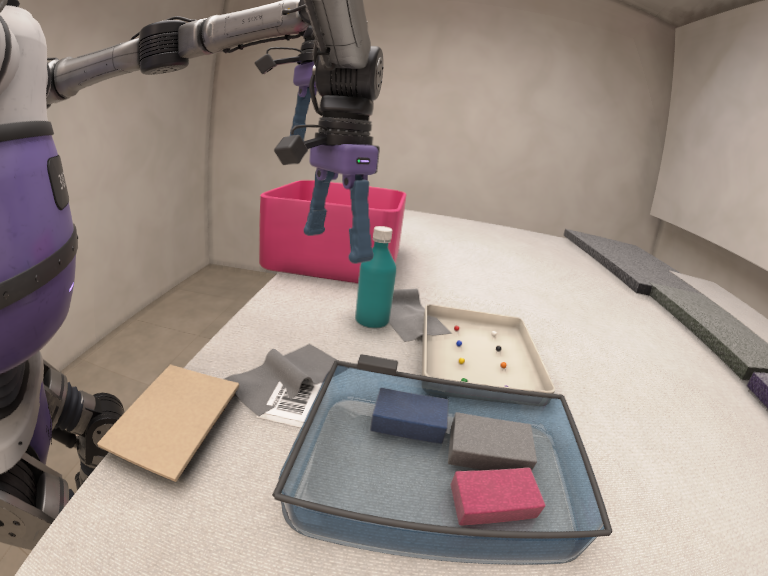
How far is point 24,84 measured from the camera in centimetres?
25.9

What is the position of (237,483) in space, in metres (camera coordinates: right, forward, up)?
(-0.136, 0.291, -0.181)

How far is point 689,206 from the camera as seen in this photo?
1568 millimetres

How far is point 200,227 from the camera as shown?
2.416 m

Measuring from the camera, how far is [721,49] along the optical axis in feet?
3.606

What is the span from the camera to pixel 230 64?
6.725 feet

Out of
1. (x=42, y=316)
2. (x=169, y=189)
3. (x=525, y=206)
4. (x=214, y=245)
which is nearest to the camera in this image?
(x=42, y=316)

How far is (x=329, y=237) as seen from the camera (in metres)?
0.722

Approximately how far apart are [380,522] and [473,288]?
644 mm

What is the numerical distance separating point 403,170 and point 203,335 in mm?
1525

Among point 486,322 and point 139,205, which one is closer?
point 486,322

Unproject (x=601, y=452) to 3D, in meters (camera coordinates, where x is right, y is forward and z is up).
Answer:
(0.266, 0.366, -0.201)

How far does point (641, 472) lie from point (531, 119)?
86.66 inches

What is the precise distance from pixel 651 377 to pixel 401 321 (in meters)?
0.472

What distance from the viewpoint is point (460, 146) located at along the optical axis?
2.141 metres

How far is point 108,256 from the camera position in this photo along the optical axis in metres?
1.523

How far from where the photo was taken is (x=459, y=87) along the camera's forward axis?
1.999m

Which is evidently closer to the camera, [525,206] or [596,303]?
[596,303]

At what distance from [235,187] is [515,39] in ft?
6.929

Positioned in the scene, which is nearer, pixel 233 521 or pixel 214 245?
pixel 233 521

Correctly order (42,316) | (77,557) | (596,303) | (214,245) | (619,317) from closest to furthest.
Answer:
(77,557)
(42,316)
(619,317)
(596,303)
(214,245)

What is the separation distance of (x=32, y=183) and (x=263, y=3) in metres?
2.390

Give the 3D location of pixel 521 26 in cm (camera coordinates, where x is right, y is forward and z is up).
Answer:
(85.7, 178.7, 162.9)
